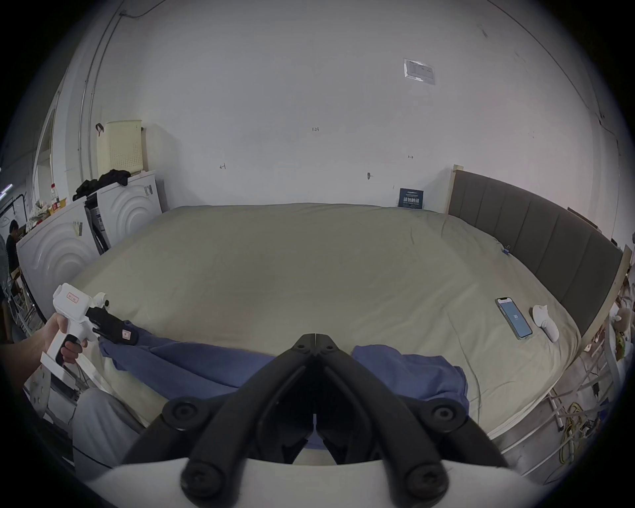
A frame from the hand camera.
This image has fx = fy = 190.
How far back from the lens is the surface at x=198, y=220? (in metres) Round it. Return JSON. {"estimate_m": 0.86}
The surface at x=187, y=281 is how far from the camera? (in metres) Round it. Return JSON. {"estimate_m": 0.43}
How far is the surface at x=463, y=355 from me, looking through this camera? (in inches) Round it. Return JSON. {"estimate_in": 10}
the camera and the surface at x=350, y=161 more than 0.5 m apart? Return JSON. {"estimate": true}
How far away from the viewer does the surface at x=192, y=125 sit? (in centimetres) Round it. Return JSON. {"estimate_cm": 93}
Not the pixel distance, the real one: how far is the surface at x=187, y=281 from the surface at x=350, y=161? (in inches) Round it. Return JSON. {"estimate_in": 41}
